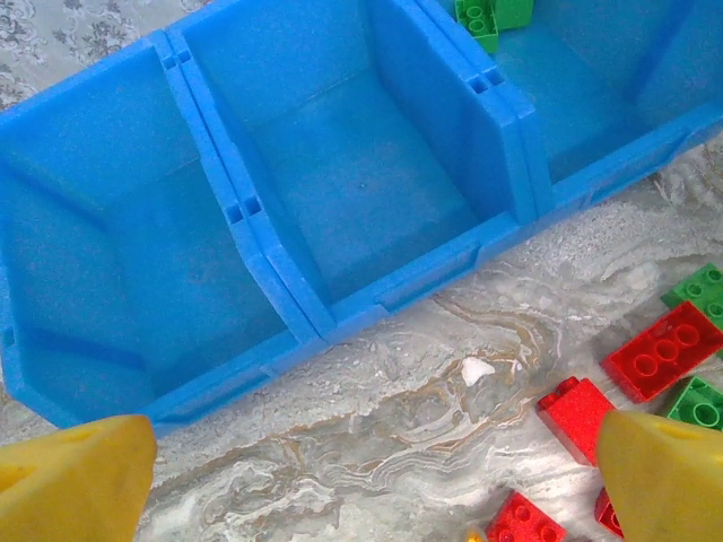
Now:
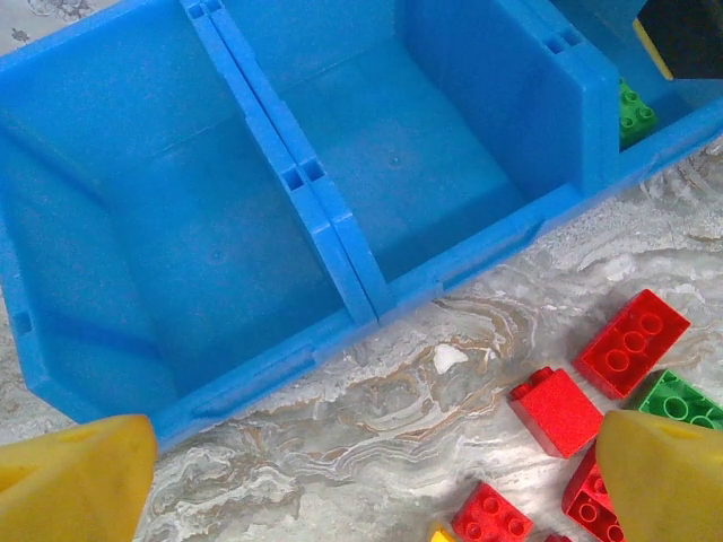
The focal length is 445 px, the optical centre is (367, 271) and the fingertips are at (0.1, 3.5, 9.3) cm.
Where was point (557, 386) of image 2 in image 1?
[582, 395]
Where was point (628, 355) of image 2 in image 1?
[658, 362]
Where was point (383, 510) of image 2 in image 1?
[419, 519]
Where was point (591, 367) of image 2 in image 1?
[618, 375]
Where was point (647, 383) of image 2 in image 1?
[677, 390]
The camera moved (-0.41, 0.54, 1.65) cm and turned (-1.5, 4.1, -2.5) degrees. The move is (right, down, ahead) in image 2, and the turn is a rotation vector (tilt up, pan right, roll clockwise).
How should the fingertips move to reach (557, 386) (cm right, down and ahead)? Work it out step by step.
Match in image 1: (582, 395)
Lens distortion: small
Corrected for the turn = (582, 395) rotated by (1.5, -4.1, 2.5) degrees = (538, 387)
Shift in x = 538 − 557 = -19 px
Pixels from centre = 538 − 367 = 171 px
Depth = (focal length × move right − pixels from centre × move ahead) / shift = (445 × (-0.41) − 171 × 1.65) / (-19) = (-182.45 − 282.15) / (-19) = -464.6 / (-19) = 24.5 cm
Right of the camera = (x − centre x) × depth / focal length = (557 − 367) × 24.5 / 445 = 10.5 cm
Down from the camera = (y − centre y) × depth / focal length = (386 − 271) × 24.5 / 445 = 6.3 cm
Offset = (right, down, depth) − fingertips = (10.5, 6.3, 24.5) − (0.1, 3.5, 9.3) = (10.4, 2.8, 15.2) cm
Between the fingers? no
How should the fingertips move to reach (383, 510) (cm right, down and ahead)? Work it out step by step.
Match in image 1: (419, 519)
Lens distortion: small
Corrected for the turn = (419, 519) rotated by (1.5, -4.1, 2.5) degrees = (376, 504)
Shift in x = 376 − 383 = -7 px, too small to triangulate
Depth ≈ 26.4 cm
Right of the camera = (x − centre x) × depth / focal length = (383 − 367) × 26.4 / 445 = 0.9 cm
Down from the camera = (y − centre y) × depth / focal length = (510 − 271) × 26.4 / 445 = 14.2 cm
Offset = (right, down, depth) − fingertips = (0.9, 14.2, 26.4) − (0.1, 3.5, 9.3) = (0.8, 10.7, 17.1) cm
Between the fingers? no
